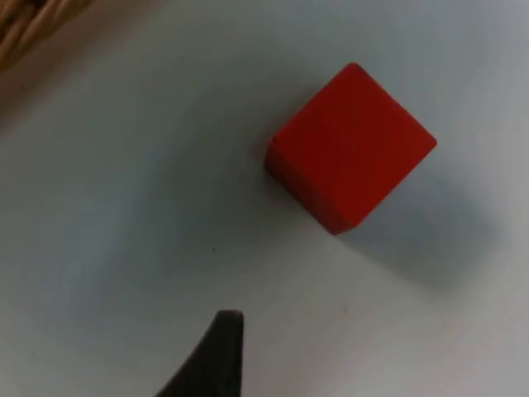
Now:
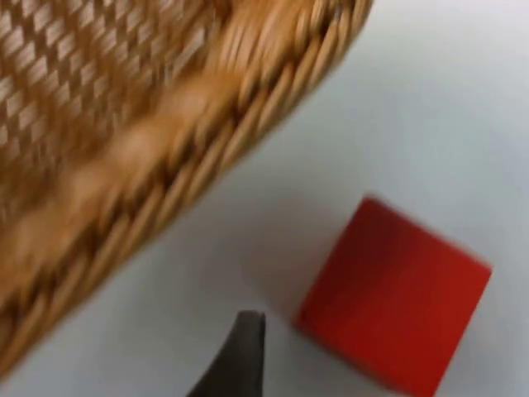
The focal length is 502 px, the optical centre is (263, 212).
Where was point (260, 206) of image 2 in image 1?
out of view
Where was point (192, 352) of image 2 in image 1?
[188, 88]
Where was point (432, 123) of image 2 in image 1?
out of view
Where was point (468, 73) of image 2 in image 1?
out of view
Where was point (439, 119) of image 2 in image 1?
out of view
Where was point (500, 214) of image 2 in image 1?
out of view
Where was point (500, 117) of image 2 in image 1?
out of view
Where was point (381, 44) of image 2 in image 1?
out of view
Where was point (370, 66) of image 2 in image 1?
out of view
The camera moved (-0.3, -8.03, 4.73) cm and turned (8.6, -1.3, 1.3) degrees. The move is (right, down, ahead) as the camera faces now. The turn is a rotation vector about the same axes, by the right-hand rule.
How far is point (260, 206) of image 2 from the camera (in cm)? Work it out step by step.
Same point in image 1: out of view, so can't triangulate
Depth ≈ 22.7 cm
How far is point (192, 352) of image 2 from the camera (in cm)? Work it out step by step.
Same point in image 1: (188, 88)
Lens distortion: small
Corrected for the turn = (188, 88) rotated by (-8.6, 1.3, -1.3) degrees = (199, 167)
Parallax in y = 167 − 352 = -185 px
Pixels from centre = 167 − 212 = -45 px
Depth = (focal length × move down − pixels from centre × move ahead) / parallax = (502 × (-8.03) − (-45) × 4.73) / (-185) = (-4031.06 − (-212.85)) / (-185) = -3818.21 / (-185) = 20.6 cm
